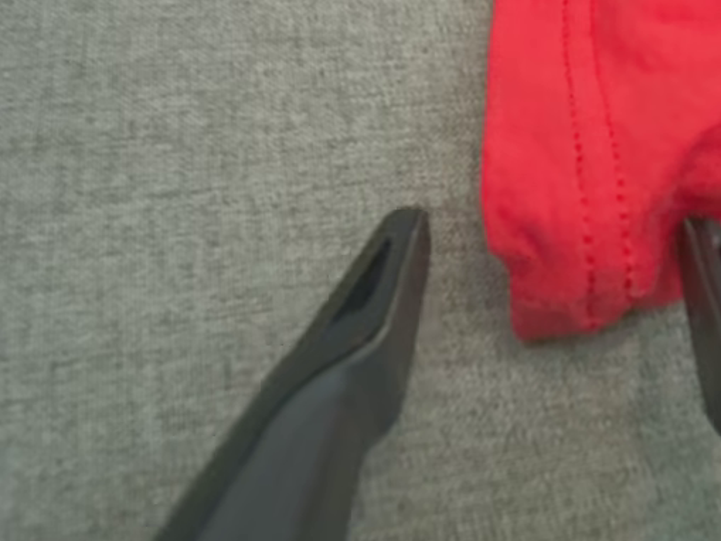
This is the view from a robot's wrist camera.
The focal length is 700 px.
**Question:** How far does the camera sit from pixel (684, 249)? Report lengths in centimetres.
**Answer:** 9.0

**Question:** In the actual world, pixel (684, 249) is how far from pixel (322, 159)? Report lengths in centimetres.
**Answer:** 5.8

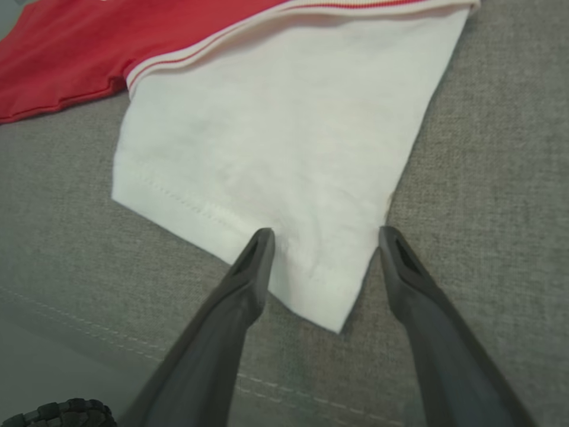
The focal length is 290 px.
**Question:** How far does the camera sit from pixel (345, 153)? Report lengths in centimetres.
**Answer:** 10.5

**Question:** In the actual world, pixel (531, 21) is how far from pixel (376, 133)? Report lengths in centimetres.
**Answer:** 7.0

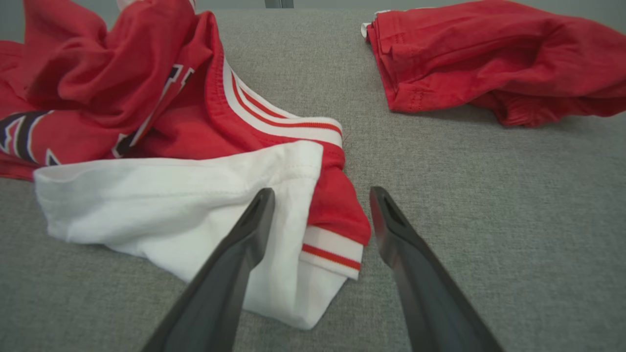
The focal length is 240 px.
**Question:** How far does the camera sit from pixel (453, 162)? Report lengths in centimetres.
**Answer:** 14.8

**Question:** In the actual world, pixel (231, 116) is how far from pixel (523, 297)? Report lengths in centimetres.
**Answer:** 17.5

